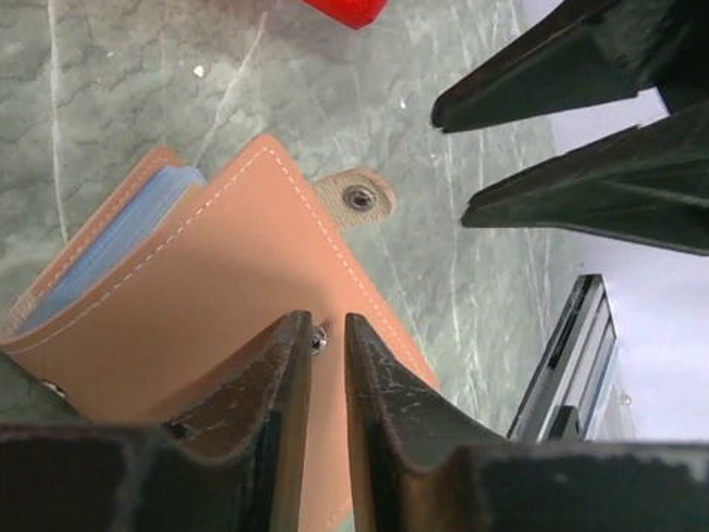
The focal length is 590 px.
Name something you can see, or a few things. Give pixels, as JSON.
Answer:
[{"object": "blue cards", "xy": [103, 266]}]

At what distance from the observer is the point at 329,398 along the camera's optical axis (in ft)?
0.53

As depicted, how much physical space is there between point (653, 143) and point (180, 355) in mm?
120

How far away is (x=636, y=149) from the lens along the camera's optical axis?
137 millimetres

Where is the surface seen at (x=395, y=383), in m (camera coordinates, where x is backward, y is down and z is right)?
(-0.097, 0.019, 0.007)

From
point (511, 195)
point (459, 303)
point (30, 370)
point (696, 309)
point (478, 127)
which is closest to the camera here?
point (30, 370)

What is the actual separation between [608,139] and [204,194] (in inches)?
3.80

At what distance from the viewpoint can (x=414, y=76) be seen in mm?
311

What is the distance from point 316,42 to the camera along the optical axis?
241 millimetres

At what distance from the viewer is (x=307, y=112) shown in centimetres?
23.1

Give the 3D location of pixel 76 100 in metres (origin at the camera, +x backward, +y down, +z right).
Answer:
(-0.150, -0.044, -0.074)

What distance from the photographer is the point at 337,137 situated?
0.25 metres

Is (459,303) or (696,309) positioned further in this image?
(696,309)

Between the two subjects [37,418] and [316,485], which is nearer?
[37,418]

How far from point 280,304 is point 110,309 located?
41mm

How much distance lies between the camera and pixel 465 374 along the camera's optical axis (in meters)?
0.33

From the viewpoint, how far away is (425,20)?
1.076 feet

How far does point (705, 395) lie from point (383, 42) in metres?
0.54
